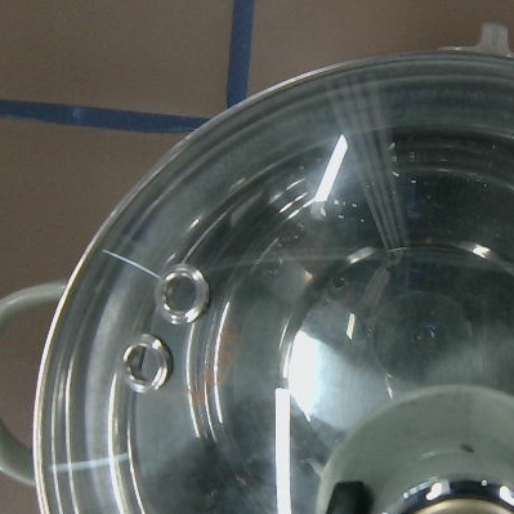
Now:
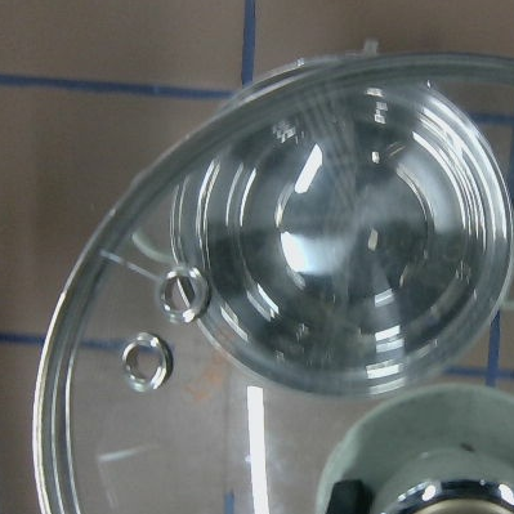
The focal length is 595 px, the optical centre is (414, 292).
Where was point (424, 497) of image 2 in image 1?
moved
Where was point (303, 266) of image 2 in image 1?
hidden
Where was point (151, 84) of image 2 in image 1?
[66, 109]
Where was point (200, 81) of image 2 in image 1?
[153, 106]
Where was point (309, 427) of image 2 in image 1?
out of view
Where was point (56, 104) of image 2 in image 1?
out of view
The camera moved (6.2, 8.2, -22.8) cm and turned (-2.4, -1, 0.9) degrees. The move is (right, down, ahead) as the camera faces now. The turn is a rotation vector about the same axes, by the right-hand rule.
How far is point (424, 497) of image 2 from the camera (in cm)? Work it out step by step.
Same point in image 1: it moved, so can't triangulate
Estimated depth ≈ 13.0 cm
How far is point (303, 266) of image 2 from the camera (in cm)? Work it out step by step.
Same point in image 1: hidden, so can't triangulate
Estimated depth ≈ 45.5 cm
